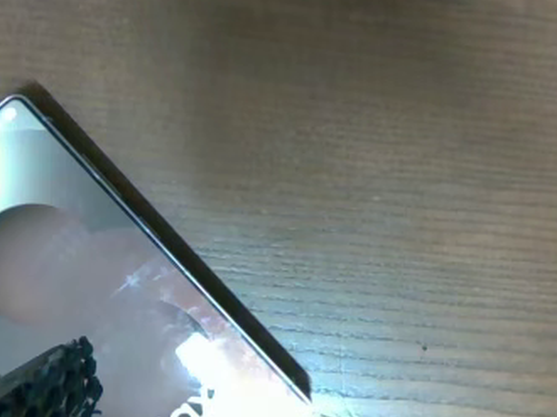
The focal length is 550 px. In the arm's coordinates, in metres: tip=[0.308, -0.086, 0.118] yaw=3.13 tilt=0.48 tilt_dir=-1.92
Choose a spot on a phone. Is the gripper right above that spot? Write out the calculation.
Phone: at (21, 238)
Where the gripper would land: (297, 271)
Gap right in the picture ~ -0.102 m
Gap up in the picture ~ 0.015 m
Picture right, in the arm's axes = (cos(yaw), sin(yaw)) = (cos(3.13), sin(3.13)) = (-1.000, 0.012)
Picture up, in the arm's axes = (-sin(yaw), cos(yaw)) = (-0.012, -1.000)
Move = gap right * picture right + gap up * picture up = -0.102 * (-1.000, 0.012) + 0.015 * (-0.012, -1.000) = (0.102, -0.016) m
Goal = tip + move = (0.308, -0.086) + (0.102, -0.016) = (0.410, -0.102) m
Distance to move = sqrt(0.102**2 + (-0.016)**2) = 0.103 m
Lined up (within 0.02 m)? 0.103 >= 0.02, so no
